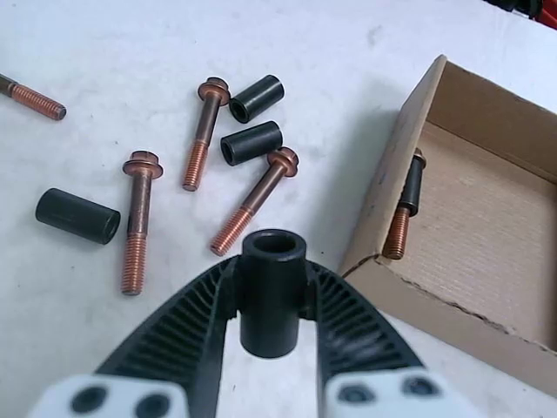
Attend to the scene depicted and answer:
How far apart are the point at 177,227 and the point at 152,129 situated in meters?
0.067

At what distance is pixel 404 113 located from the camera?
0.891 ft

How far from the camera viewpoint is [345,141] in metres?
0.271

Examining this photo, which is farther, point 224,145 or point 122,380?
point 224,145

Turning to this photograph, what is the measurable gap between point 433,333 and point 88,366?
172 mm

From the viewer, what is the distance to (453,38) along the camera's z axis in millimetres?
356

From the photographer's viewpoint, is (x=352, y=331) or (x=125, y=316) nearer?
(x=352, y=331)

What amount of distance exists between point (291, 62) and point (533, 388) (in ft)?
0.854

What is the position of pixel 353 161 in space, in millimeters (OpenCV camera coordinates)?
(46, -32, 265)

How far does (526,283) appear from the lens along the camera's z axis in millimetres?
249

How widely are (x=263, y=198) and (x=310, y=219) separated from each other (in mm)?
33

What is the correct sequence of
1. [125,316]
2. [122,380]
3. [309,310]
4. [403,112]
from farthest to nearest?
[403,112] > [125,316] > [309,310] > [122,380]

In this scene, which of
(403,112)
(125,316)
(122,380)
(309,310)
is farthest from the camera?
(403,112)

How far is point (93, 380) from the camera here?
7.5 cm

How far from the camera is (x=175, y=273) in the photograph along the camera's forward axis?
0.669 ft

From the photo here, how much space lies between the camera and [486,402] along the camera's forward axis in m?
0.212

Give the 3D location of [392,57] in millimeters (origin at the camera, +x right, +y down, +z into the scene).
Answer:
(87, -124, 323)

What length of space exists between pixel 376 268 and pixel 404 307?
3.7cm

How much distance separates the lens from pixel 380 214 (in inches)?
7.59

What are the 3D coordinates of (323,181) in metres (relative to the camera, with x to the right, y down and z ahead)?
(0.024, -0.018, 0.251)

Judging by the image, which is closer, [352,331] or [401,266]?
[352,331]

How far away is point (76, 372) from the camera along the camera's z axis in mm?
174

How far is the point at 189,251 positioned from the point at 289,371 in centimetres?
8.0
